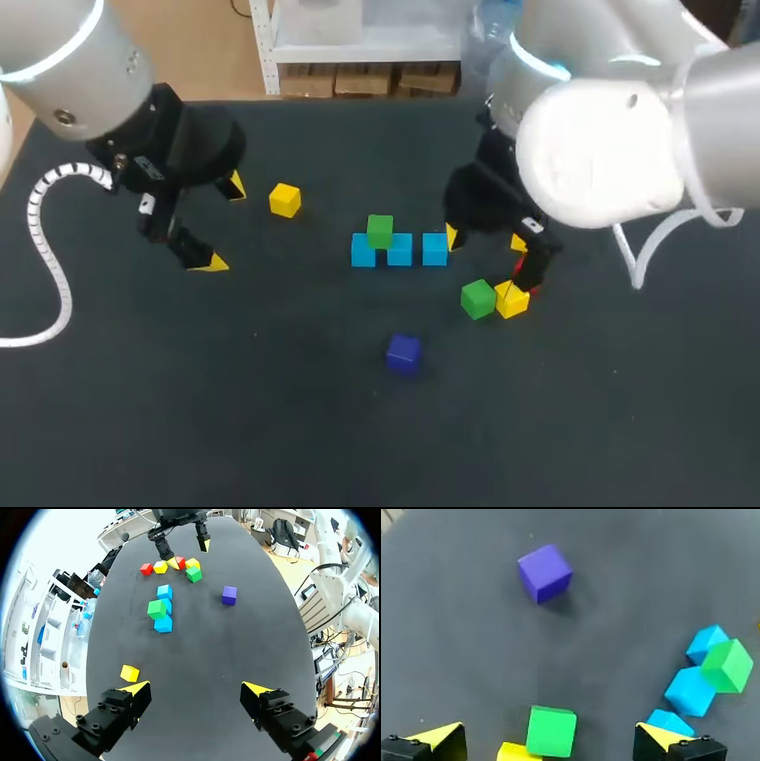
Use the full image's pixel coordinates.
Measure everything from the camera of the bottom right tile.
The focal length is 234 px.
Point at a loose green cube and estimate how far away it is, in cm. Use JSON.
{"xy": [552, 729], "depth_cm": 14.0}
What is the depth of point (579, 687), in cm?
17.8
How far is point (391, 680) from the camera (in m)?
0.16
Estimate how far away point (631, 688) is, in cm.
18.1
